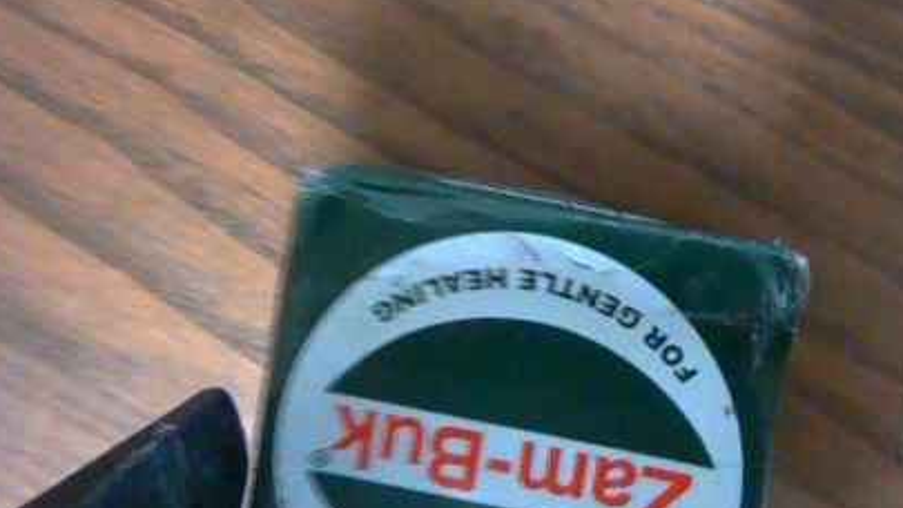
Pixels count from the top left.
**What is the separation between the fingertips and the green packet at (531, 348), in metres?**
0.017 metres

